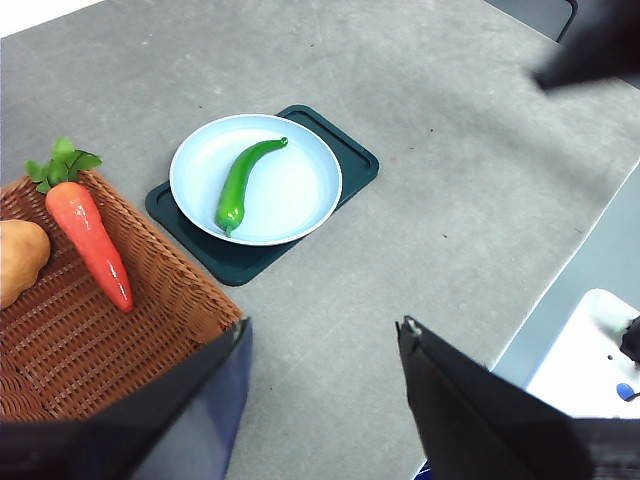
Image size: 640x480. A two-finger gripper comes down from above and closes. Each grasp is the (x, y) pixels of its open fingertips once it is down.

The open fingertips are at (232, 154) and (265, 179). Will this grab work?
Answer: Yes

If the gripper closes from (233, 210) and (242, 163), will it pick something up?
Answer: No

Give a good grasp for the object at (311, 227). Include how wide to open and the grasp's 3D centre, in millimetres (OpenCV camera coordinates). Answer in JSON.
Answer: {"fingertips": [[219, 180], [259, 182]], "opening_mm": 49, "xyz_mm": [-108, -73, 558]}

